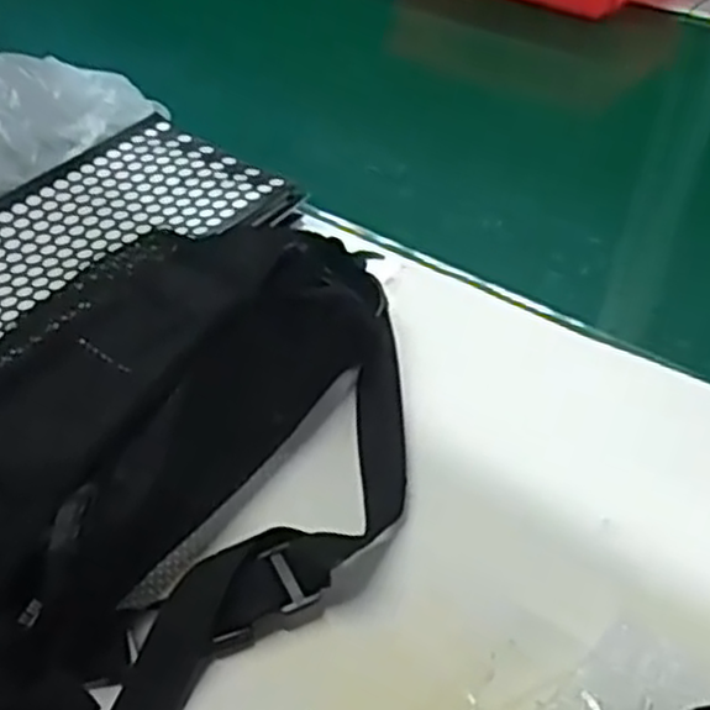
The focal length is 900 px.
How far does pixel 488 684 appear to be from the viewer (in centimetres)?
36.1

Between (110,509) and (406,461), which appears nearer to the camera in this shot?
(110,509)

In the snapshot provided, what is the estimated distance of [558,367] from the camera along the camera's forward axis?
505 mm

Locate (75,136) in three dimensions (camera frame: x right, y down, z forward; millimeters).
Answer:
(-188, -146, 595)

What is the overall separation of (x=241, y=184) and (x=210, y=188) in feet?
0.07

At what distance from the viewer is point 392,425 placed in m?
0.45

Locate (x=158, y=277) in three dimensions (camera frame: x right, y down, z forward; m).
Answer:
(-0.106, -0.041, 0.480)

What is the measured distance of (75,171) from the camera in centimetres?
57.5

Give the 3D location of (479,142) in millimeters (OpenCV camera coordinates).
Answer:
(143, -251, 1132)

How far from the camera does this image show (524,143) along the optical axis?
1084 mm

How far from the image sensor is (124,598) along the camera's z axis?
0.38 metres

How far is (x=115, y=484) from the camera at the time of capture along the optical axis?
1.216 ft

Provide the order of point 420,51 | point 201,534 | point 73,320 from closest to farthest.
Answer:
point 201,534 → point 73,320 → point 420,51

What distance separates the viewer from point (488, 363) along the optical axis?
1.632 feet

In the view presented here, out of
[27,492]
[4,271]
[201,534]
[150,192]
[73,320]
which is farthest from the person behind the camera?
[150,192]

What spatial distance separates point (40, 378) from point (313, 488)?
14.5cm

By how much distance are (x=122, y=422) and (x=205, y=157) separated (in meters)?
0.26

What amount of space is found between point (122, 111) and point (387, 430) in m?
0.32

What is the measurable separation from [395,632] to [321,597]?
1.35 inches

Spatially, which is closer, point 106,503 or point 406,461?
point 106,503

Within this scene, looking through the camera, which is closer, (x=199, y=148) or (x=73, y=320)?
(x=73, y=320)

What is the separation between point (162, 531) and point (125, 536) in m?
0.03

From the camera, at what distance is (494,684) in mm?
360
